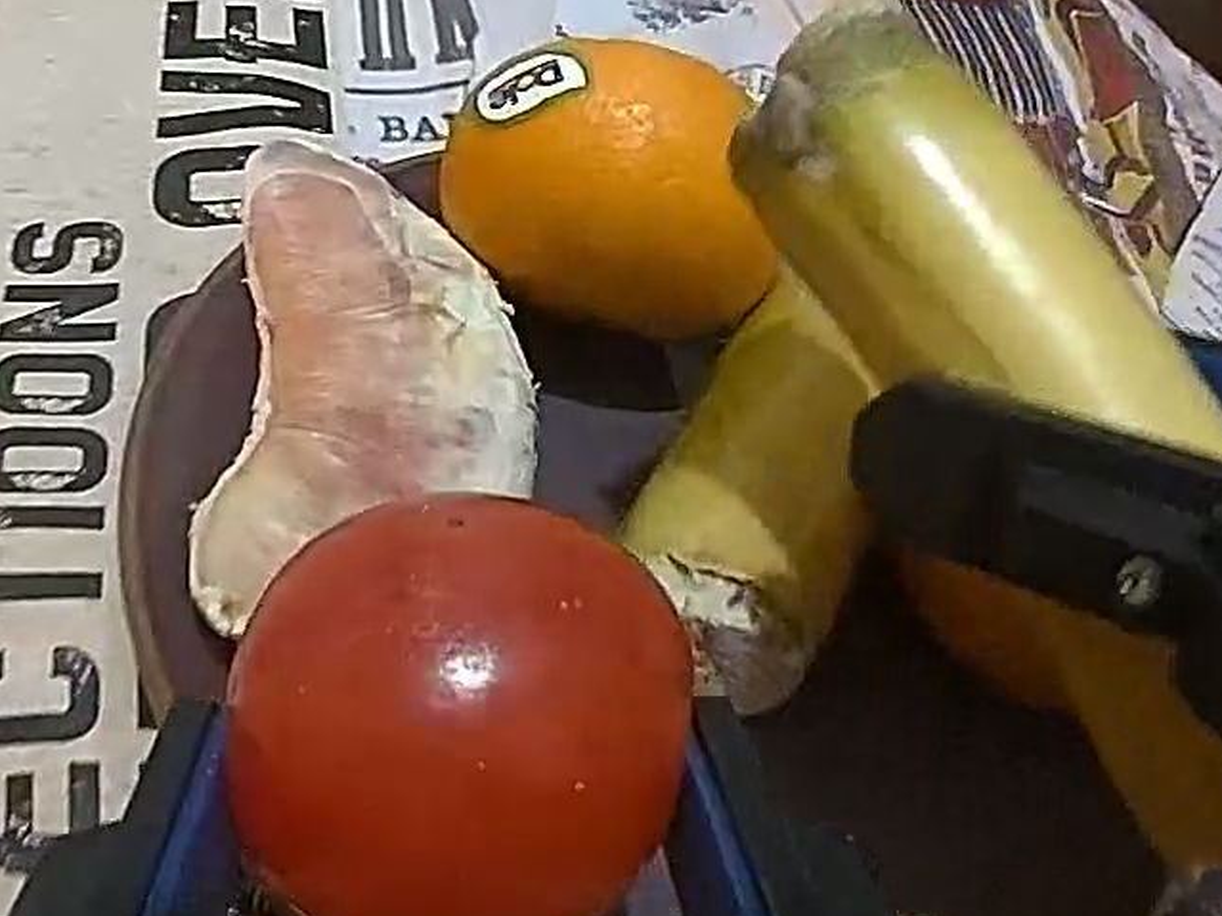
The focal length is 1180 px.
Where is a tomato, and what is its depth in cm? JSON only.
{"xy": [459, 685], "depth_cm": 10.0}
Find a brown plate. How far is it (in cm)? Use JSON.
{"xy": [981, 815], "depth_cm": 17.2}
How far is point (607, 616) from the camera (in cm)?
10.8
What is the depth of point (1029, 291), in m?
0.12
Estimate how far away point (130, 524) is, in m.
0.16
